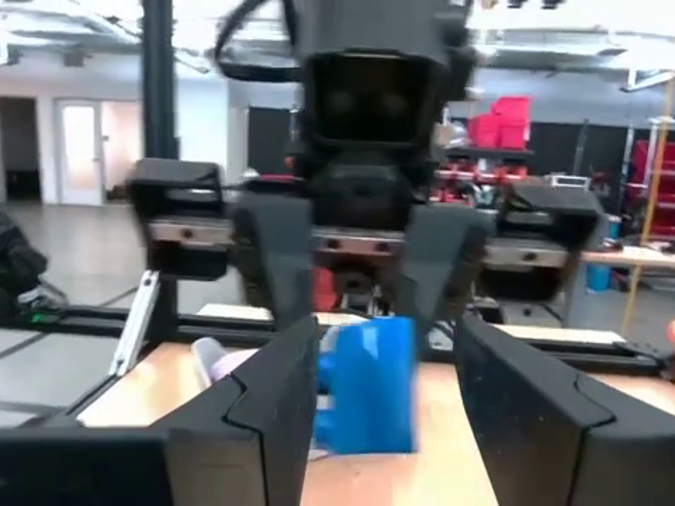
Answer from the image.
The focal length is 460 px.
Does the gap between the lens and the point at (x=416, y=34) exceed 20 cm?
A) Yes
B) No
B
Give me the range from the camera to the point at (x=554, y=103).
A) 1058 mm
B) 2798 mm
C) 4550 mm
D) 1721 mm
C
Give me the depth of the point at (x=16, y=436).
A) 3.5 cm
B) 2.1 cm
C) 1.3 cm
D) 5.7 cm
A
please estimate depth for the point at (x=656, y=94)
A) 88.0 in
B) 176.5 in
B
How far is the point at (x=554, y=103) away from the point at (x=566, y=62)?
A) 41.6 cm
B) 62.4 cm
A
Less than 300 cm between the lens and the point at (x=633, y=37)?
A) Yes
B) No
B
